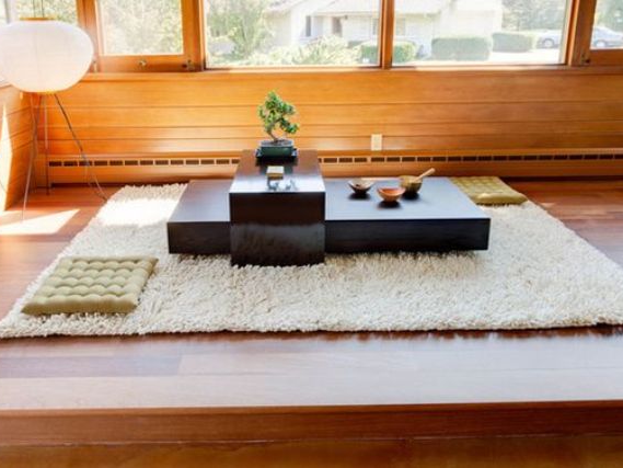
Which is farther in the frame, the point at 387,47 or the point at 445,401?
the point at 387,47

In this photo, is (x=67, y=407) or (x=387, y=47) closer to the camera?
(x=67, y=407)

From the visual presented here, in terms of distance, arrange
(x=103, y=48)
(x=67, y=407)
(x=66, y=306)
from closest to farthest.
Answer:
1. (x=67, y=407)
2. (x=66, y=306)
3. (x=103, y=48)

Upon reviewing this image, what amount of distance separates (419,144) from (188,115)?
5.04 ft

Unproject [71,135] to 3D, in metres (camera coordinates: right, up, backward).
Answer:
(-1.56, 0.64, -4.37)

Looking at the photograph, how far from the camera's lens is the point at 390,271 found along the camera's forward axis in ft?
9.82

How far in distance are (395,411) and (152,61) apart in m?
3.05

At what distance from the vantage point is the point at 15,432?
2057mm

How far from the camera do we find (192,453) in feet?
6.71

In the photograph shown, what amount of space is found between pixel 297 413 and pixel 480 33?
322 cm

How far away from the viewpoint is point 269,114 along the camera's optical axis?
140 inches

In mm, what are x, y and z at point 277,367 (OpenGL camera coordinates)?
(-114, -449, -2255)

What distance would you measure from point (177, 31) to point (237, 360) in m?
2.66

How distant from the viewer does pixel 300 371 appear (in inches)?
87.9

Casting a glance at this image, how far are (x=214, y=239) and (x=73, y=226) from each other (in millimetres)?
955

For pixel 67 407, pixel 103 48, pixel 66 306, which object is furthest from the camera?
pixel 103 48

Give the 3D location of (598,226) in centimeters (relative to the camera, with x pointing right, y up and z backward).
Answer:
(156, 4, -362)

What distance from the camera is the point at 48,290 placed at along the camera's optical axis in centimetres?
267

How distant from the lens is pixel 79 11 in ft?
13.6

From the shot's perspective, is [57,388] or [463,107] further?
[463,107]

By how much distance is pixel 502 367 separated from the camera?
225cm

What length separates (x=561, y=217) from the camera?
12.4 ft

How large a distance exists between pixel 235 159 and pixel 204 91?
481 mm
